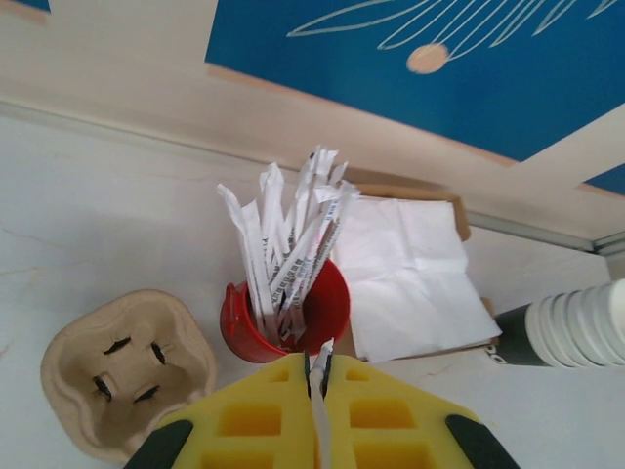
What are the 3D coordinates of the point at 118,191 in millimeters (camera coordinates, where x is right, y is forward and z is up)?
(-209, 410, 45)

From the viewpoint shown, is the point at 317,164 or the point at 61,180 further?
the point at 61,180

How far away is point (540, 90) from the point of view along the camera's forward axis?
0.39 m

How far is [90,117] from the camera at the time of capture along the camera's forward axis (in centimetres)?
42.5

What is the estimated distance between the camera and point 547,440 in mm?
526

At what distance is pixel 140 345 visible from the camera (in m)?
0.31

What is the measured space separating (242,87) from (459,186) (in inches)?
13.78

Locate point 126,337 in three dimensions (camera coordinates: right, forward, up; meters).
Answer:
(-0.151, 0.308, -0.084)

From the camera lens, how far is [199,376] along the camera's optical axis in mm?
301

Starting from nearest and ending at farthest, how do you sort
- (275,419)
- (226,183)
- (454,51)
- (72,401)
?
(275,419) < (72,401) < (454,51) < (226,183)

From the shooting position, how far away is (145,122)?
437 millimetres

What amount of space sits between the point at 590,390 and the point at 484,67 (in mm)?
537

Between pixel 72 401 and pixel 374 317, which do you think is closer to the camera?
pixel 72 401

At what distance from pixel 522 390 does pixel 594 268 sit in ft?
1.08

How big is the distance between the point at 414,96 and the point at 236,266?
26.5 cm

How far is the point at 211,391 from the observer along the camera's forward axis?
29.5 centimetres

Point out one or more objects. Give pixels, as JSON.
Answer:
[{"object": "straw", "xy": [322, 357]}]

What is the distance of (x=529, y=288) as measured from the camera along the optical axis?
2.040ft
